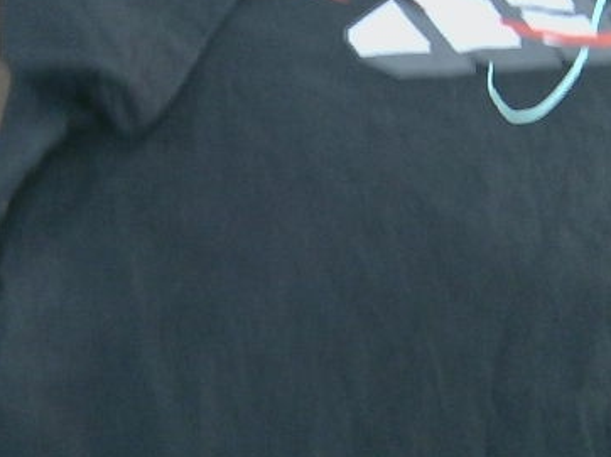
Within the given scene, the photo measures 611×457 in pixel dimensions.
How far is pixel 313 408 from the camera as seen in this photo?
30.0cm

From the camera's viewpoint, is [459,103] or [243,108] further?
[459,103]

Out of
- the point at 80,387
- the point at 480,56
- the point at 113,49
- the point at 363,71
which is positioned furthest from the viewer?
the point at 480,56

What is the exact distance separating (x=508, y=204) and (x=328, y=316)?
0.104m

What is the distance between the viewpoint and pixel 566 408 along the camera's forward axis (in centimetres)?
33.0

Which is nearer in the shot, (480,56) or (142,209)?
(142,209)

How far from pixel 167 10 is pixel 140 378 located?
16.5 cm

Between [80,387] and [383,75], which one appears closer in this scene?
[80,387]

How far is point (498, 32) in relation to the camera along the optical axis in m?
0.398

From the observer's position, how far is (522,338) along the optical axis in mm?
335

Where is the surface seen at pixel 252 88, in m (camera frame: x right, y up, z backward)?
(-0.023, 0.061, -0.343)

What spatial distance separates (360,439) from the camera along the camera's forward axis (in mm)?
301

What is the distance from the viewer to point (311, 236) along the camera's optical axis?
0.324 metres

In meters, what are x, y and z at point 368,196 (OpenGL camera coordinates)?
(0.027, 0.014, -0.337)

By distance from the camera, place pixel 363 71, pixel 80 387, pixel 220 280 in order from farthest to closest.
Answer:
1. pixel 363 71
2. pixel 220 280
3. pixel 80 387

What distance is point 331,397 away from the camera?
0.303 meters

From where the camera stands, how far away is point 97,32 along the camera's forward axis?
0.328 meters

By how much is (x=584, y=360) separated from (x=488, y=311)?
0.157 ft

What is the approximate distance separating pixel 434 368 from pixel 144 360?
0.115m

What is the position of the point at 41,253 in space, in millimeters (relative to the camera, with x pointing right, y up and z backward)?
(-100, -10, -294)

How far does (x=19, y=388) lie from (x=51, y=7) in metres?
0.157

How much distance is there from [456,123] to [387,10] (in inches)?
2.62

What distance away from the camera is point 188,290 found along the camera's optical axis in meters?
0.305
